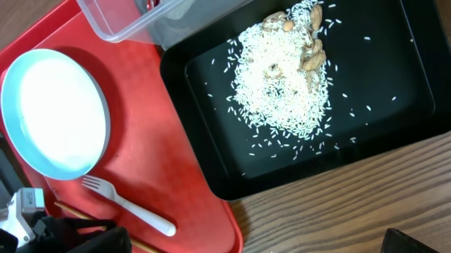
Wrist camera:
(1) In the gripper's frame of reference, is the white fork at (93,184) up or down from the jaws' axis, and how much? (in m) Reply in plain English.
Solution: In the end effector's frame, the vertical correction needed to align with the white fork at (93,184) is 0.145 meters down.
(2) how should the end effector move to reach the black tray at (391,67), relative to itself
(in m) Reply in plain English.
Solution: The fingertips need to go 0.140 meters right, 0.032 meters up and 0.210 meters forward.
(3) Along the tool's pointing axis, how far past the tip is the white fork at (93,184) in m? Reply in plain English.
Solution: About 0.256 meters, forward only.
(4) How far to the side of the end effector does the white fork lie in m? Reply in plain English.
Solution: Roughly 0.244 meters left for the white fork.
